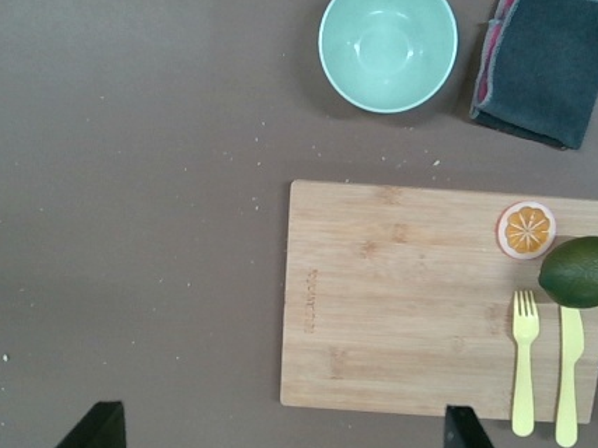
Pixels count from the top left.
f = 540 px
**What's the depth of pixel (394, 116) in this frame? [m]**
0.523 m

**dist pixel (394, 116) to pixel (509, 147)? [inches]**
4.6 in

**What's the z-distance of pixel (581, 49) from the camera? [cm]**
48.4 cm

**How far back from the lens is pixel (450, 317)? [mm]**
540 mm

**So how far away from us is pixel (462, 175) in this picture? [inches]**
20.8 in

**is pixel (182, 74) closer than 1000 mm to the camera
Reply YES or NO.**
YES

